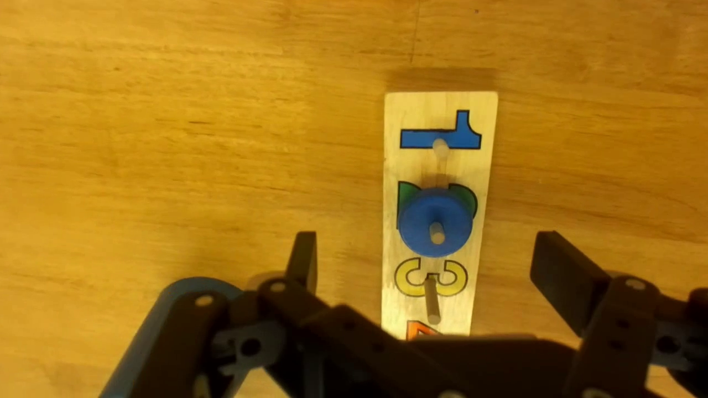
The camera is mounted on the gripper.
depth of the wooden stand @ (414,107) = 193 millimetres
the point at (583,48) depth value = 187 millimetres
the point at (532,71) depth = 193 millimetres
